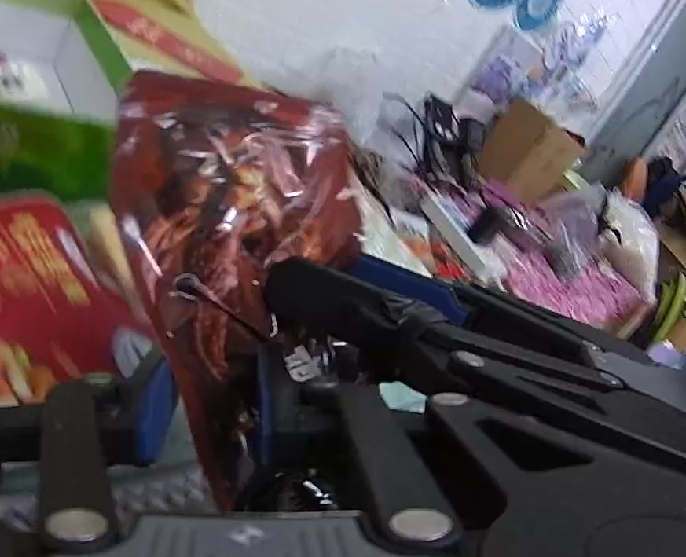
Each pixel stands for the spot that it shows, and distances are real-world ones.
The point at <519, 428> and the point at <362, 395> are 27 millimetres apart.
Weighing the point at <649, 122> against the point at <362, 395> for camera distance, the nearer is the point at <362, 395>.
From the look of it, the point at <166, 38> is 658 millimetres from the camera.
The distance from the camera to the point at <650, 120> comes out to 2551 millimetres.
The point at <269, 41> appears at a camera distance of 1028 millimetres.
